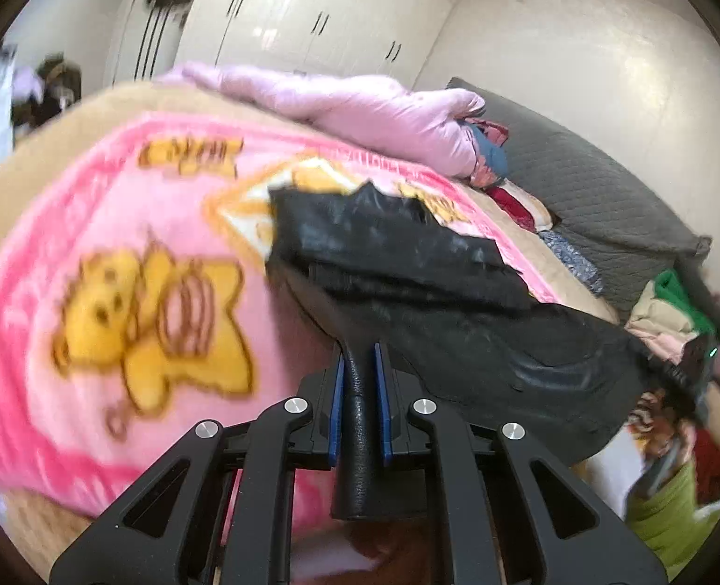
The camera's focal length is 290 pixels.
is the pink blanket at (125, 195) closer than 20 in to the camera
Yep
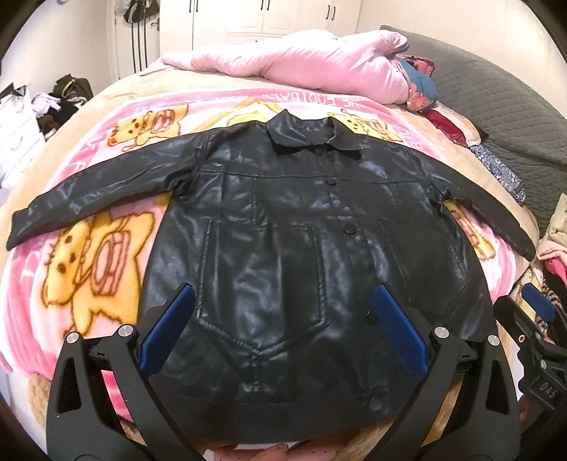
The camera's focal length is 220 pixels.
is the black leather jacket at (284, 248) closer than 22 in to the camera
Yep
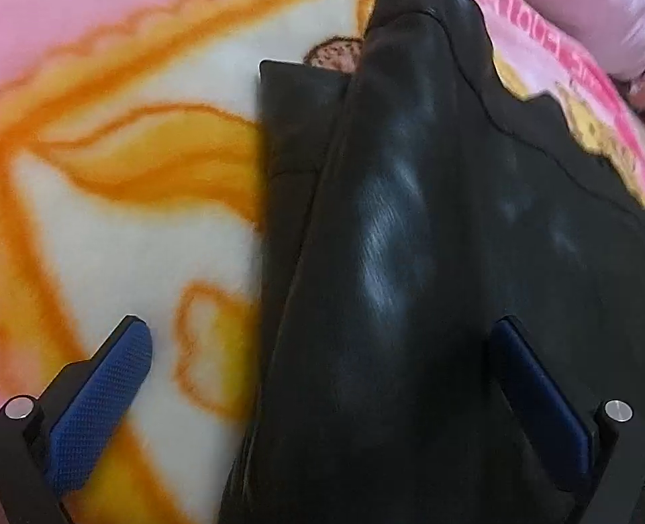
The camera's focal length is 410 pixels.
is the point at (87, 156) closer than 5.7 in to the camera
Yep
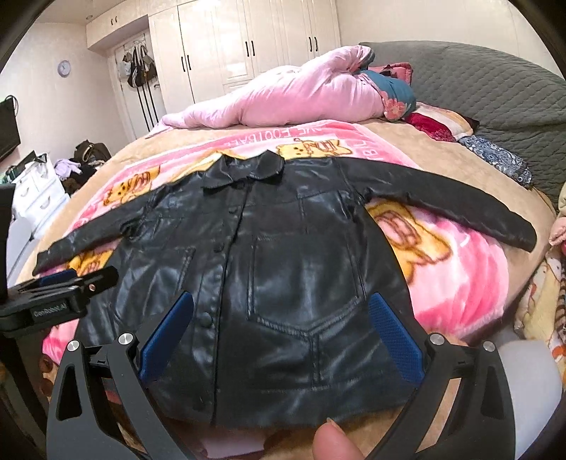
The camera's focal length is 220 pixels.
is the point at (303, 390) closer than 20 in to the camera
Yep
